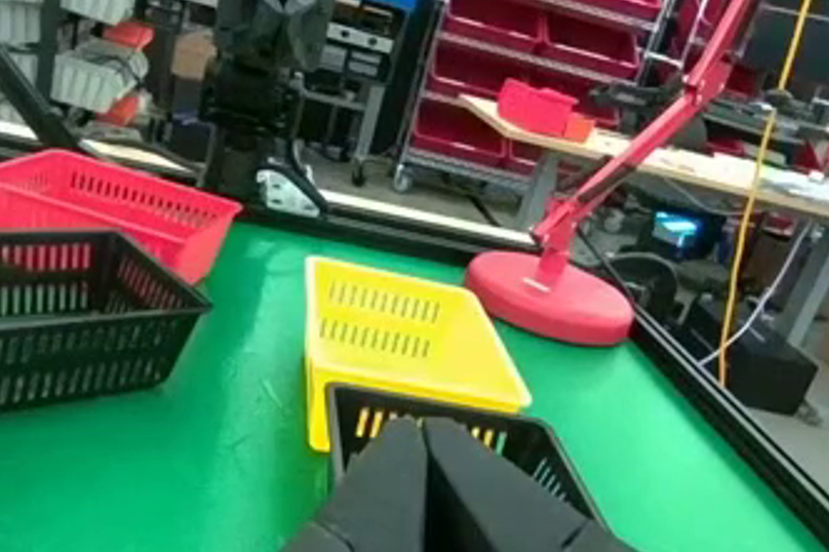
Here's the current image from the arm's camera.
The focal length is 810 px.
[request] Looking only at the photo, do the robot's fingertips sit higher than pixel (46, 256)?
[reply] no
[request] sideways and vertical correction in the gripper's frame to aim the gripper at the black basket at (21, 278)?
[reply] left: 18.7 cm; down: 8.4 cm
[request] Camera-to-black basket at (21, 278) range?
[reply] 44.3 cm
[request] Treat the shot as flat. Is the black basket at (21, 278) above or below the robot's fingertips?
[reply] above
